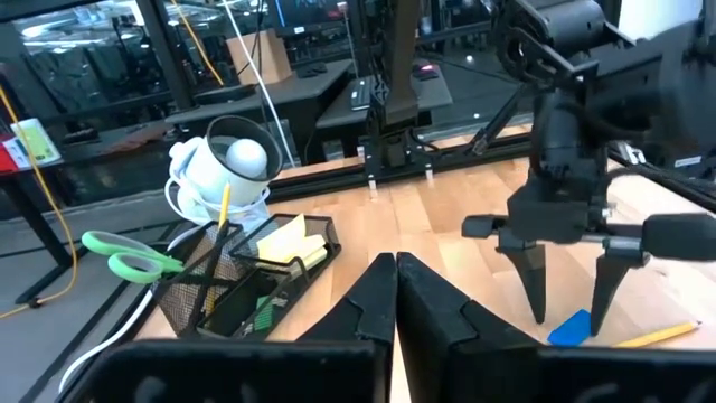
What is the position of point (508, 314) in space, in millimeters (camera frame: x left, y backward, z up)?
(-145, -356, -107)

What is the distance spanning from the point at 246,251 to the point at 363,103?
647 mm

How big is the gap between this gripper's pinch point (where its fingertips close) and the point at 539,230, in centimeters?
19.3

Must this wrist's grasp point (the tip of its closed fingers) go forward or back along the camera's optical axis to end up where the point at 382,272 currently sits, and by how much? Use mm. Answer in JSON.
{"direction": "back", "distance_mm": 22}

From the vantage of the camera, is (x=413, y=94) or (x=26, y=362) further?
(x=26, y=362)

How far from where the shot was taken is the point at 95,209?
3272 millimetres

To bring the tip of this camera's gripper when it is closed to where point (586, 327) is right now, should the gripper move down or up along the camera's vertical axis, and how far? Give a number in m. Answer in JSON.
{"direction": "down", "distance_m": 0.089}

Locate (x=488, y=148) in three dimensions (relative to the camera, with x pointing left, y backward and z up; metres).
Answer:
(-0.241, -0.688, 0.108)

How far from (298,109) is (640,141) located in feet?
2.73

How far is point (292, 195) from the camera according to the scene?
70.0cm

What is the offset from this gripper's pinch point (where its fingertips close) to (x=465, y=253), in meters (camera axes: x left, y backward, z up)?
(-0.120, -0.342, -0.041)

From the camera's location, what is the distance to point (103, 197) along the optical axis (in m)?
3.31

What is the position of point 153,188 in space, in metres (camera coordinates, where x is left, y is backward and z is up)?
(1.884, -3.270, 0.151)

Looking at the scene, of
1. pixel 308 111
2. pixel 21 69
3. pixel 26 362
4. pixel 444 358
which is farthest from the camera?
pixel 21 69

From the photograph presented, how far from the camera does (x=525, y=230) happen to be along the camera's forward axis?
0.878 feet

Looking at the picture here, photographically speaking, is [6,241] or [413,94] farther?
[6,241]

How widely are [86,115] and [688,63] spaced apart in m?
3.83

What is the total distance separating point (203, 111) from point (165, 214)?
2166 millimetres

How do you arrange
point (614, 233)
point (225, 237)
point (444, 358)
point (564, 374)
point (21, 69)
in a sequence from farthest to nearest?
point (21, 69), point (225, 237), point (614, 233), point (444, 358), point (564, 374)

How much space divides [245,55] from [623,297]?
1094 millimetres

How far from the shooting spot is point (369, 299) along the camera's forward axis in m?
0.07

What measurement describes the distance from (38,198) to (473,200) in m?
3.02

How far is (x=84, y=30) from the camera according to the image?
283.8cm

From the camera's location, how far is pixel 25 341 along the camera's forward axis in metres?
1.79

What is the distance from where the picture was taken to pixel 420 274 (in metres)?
0.09

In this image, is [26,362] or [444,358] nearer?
[444,358]

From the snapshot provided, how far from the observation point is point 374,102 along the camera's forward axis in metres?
0.63
